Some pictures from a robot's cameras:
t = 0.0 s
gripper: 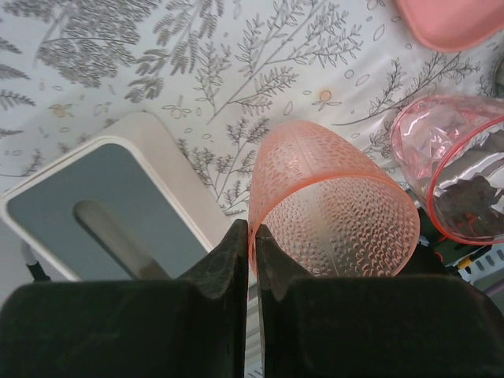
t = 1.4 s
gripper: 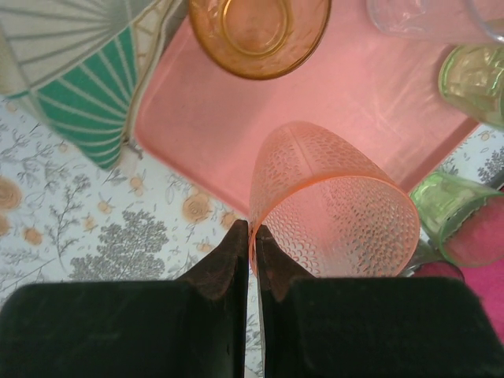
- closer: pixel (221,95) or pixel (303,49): Pixel (303,49)
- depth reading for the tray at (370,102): 28.9cm
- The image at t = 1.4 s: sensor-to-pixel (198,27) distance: 18.1cm
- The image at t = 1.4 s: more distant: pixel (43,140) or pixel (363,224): Pixel (43,140)
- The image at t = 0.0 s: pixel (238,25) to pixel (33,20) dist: 14.3cm
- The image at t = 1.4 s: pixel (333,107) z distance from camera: 29.0cm
